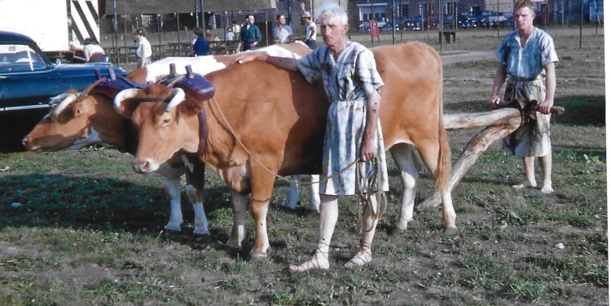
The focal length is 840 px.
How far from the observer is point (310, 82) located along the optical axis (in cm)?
606

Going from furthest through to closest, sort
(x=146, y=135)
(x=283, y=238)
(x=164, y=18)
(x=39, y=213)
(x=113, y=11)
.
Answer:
(x=164, y=18) > (x=113, y=11) > (x=39, y=213) > (x=283, y=238) > (x=146, y=135)

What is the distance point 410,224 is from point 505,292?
6.42 feet

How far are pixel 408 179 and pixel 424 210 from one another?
2.38 ft

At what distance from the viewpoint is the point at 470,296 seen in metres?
5.21

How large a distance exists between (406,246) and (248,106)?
1.64 metres

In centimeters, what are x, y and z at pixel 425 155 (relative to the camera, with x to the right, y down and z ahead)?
(96, 2, 674)

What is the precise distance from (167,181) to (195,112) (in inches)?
56.8

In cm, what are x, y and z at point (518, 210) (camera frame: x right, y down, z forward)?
(189, 51, 750)

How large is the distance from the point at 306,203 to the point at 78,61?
13.5 metres

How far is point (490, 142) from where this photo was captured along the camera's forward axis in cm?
805

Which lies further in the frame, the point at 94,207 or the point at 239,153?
the point at 94,207

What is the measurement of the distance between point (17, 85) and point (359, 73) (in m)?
7.86

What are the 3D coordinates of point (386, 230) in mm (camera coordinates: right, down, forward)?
(669, 639, 6965)

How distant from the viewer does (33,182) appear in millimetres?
9562

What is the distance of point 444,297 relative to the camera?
17.2 feet

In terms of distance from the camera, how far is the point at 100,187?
9.18 m

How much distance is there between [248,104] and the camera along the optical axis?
236 inches

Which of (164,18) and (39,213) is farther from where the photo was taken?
(164,18)

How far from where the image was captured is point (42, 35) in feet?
71.9

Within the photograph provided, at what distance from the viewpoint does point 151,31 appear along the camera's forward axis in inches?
1460

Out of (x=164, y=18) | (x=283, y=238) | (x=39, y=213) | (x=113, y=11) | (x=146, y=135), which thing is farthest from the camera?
(x=164, y=18)

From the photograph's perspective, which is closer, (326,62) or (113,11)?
(326,62)
